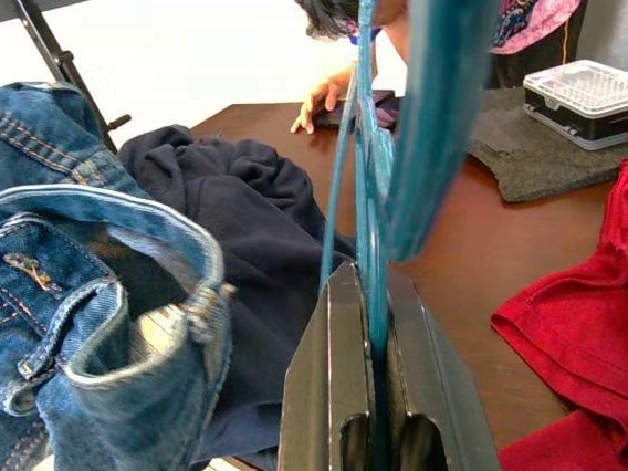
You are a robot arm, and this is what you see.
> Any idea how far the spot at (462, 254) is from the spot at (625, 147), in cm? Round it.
Around 21 centimetres.
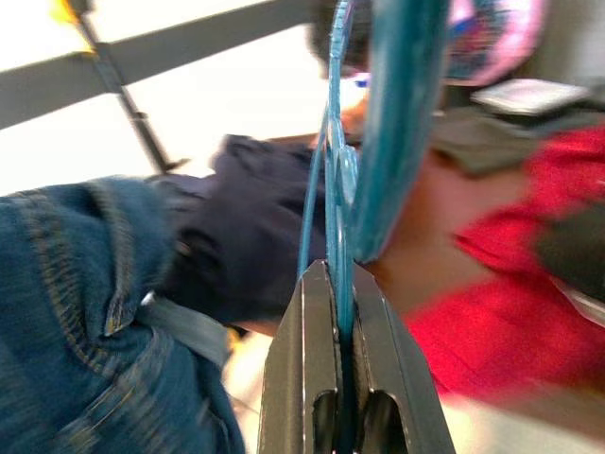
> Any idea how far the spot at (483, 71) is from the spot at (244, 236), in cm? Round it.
Around 92 centimetres.
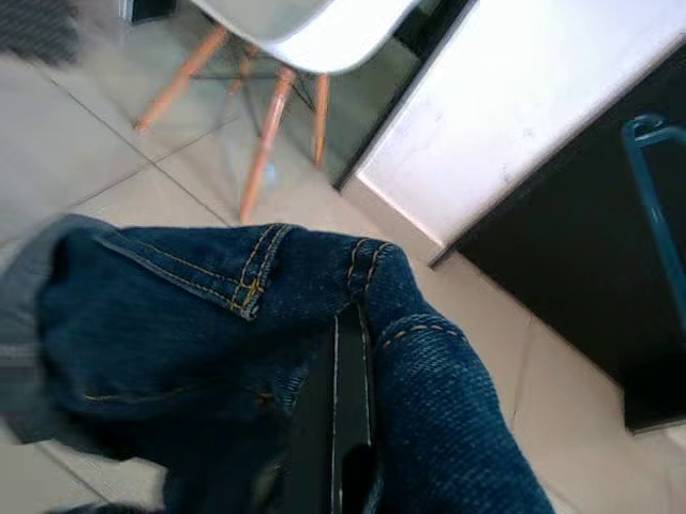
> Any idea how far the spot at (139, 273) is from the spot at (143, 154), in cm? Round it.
Around 95 centimetres.
